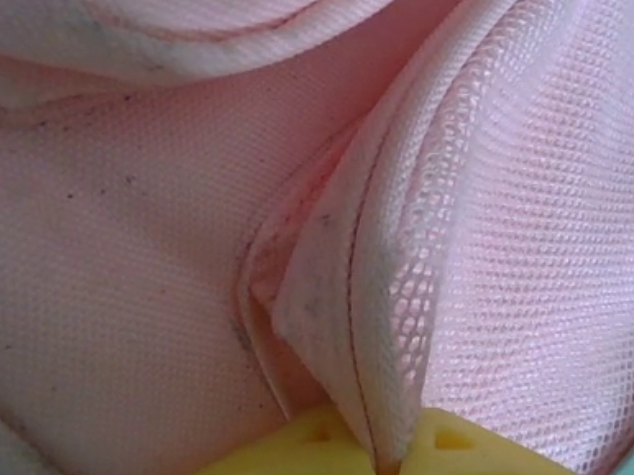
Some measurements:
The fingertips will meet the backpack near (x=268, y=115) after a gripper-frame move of two centimetres left, four centimetres up and two centimetres forward.
